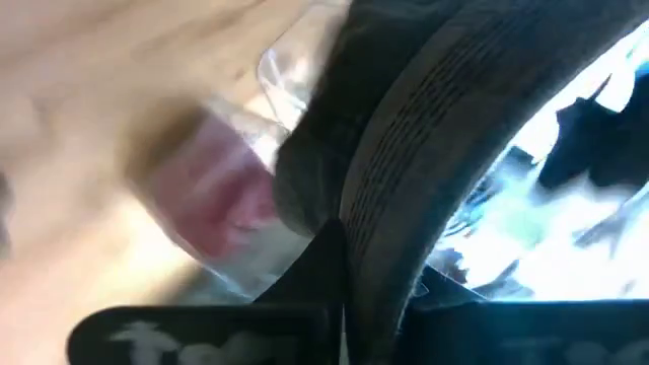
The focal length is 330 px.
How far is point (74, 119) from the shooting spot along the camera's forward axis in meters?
0.292

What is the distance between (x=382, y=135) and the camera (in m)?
0.087

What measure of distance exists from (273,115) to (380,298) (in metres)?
0.473

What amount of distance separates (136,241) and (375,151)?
17.06 inches

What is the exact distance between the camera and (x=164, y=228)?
41.4 centimetres

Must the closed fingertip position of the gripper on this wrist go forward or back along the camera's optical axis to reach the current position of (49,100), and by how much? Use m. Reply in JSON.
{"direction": "forward", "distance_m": 0.161}

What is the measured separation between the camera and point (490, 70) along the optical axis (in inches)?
2.81

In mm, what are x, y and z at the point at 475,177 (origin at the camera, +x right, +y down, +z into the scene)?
(30, -1, 66)

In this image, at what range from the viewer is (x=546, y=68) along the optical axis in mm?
64

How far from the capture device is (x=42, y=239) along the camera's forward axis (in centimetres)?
32.6

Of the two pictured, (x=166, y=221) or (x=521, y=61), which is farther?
(x=166, y=221)

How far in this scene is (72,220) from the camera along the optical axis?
34.1cm

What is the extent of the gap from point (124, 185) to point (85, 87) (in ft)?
0.395

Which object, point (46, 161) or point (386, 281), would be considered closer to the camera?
point (386, 281)

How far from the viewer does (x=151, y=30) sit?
1.002ft

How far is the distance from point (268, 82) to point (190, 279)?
0.357 m

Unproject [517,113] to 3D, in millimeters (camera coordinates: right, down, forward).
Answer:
(39, -14, 65)

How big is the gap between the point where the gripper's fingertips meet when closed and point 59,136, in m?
0.309

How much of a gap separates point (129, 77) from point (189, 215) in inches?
6.50

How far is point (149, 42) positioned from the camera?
30.9cm

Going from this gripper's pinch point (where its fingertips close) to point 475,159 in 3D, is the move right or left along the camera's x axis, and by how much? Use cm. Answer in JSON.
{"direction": "right", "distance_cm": 2.0}

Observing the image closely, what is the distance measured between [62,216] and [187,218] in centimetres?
12.0

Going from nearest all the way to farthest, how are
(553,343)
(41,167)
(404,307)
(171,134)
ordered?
(553,343) < (404,307) < (41,167) < (171,134)

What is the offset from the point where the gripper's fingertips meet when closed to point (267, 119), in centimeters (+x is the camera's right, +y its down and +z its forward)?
(-9.6, -11.6, 40.0)

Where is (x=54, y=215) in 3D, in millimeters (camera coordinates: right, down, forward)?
(-265, 33, 323)

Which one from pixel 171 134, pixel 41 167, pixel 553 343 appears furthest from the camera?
pixel 171 134

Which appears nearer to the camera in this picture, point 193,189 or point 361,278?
point 361,278
